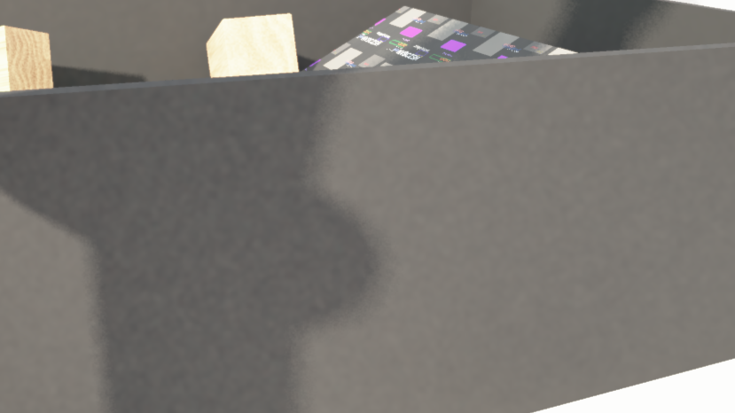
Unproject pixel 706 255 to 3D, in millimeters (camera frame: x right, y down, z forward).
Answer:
(168, 24, 408)

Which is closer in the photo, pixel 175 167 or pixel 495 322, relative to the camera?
pixel 175 167

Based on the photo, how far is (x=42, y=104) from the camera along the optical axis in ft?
0.84

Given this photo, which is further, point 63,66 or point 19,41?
point 63,66

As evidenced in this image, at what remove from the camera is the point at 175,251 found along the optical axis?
292 mm

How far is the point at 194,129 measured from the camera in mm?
280

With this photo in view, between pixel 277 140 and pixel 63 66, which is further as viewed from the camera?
pixel 63 66

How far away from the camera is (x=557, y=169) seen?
1.152 feet

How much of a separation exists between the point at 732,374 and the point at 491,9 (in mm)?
401

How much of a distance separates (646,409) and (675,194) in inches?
4.14

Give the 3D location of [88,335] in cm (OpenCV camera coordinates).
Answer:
(-9.8, 4.5, 28.9)

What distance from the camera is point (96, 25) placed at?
2.053 ft

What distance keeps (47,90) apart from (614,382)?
0.978 ft

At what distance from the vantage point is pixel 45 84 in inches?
21.54

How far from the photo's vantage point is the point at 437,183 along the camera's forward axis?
0.33 metres

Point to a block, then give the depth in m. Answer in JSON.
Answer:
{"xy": [253, 46], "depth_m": 0.539}

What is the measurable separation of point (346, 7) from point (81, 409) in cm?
48.2

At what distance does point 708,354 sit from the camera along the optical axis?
1.427 ft
